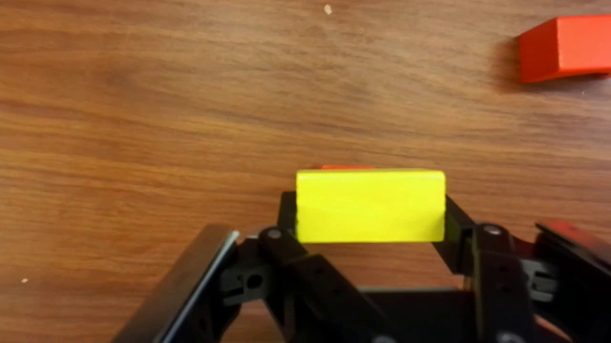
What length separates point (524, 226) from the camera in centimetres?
22.3

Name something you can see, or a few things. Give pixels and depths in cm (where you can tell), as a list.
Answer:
- yellow block [370, 207]: 14.2 cm
- thin orange strip [347, 167]

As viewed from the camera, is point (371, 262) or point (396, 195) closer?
point (396, 195)

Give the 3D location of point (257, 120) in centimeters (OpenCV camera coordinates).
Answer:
(-2.9, -3.1, 20.7)

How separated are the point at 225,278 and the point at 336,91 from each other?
13.8 centimetres

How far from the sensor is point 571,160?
223 millimetres

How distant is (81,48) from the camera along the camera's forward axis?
0.197m

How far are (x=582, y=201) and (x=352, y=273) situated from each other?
155 mm

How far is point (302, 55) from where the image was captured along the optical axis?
0.679 ft

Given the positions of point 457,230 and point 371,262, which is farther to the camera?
point 371,262

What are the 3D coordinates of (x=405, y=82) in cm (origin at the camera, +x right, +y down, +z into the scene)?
(6.0, -5.5, 21.2)

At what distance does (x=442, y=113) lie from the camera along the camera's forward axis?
0.705 ft

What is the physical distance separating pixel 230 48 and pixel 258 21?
0.023 metres

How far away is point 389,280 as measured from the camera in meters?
0.218

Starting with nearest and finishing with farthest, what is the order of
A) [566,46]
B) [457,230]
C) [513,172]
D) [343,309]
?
[343,309] → [457,230] → [566,46] → [513,172]

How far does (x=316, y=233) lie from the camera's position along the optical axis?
14.4 cm

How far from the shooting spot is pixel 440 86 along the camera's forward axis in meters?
0.214

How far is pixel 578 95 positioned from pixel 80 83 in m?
0.300
